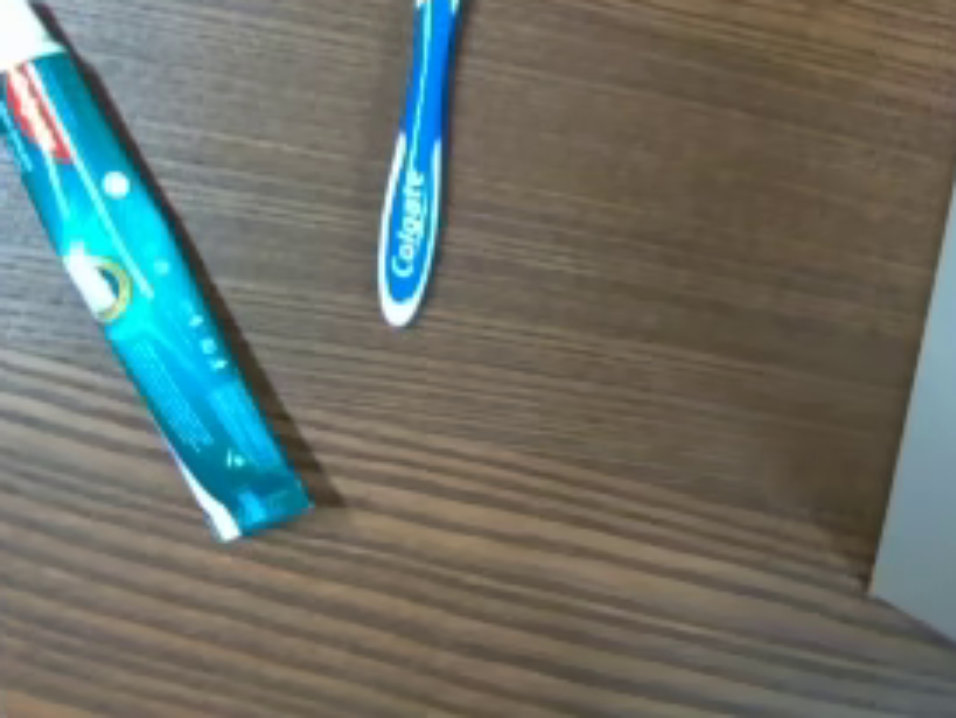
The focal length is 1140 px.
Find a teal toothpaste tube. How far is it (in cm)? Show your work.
Position in the image: (106, 225)
Endpoints: (73, 283), (171, 228)
Apparent size = √((171 − 73)² + (283 − 228)²) = 112 px
True size ≈ 2.5 cm
Depth = focal length × true size ÷ apparent size = 1140 × 2.5 ÷ 112 = 25.4 cm
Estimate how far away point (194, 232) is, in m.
0.28
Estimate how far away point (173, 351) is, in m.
0.27
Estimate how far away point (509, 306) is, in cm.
29.5
